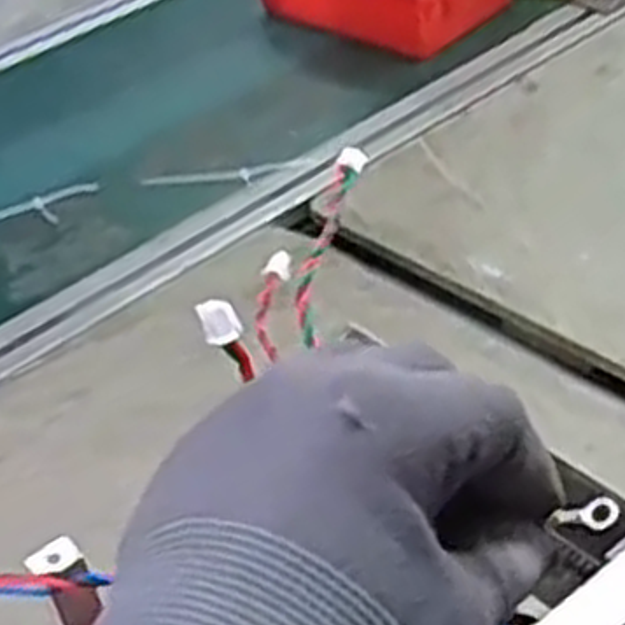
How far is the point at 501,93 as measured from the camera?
0.978m

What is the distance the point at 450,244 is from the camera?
0.830 metres

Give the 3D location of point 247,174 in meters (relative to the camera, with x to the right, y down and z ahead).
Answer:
(-0.045, -0.098, 0.928)

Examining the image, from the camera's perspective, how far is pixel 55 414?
29.42 inches

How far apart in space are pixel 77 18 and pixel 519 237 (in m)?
0.491

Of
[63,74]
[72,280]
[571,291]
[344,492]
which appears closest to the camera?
[344,492]

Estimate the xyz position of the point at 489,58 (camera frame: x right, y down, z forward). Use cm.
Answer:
(14.5, -20.7, 105.4)

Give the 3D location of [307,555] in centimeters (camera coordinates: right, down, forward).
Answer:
(-0.1, 4.5, 23.8)

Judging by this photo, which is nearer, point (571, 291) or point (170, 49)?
point (571, 291)

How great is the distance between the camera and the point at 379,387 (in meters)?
0.256

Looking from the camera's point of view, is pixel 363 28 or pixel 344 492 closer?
pixel 344 492

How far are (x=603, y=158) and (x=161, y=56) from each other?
40.7 centimetres

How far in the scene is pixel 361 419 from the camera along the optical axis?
0.245 m

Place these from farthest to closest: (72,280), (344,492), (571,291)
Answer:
(72,280)
(571,291)
(344,492)

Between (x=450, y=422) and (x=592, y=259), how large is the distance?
0.552 metres

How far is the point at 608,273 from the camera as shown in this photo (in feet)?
2.546

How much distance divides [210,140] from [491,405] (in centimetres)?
70.6

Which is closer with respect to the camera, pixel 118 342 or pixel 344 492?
pixel 344 492

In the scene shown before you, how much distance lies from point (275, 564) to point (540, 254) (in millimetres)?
590

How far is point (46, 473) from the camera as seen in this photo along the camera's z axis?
0.713m

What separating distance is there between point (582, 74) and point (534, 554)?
29.11 inches

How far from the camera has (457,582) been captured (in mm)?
261

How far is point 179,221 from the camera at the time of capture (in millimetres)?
904
